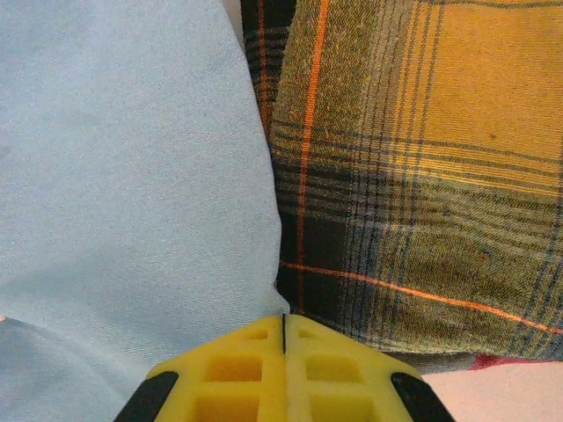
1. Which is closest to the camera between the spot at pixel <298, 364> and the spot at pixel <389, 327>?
the spot at pixel <298, 364>
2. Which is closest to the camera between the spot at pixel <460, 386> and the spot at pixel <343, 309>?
the spot at pixel <343, 309>
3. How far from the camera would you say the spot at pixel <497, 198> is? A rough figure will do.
about 4 inches
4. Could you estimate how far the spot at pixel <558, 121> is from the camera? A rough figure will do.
about 3 inches
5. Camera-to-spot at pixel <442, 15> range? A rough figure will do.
about 3 inches
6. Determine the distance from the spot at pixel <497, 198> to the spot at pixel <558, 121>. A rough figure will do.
about 1 inch
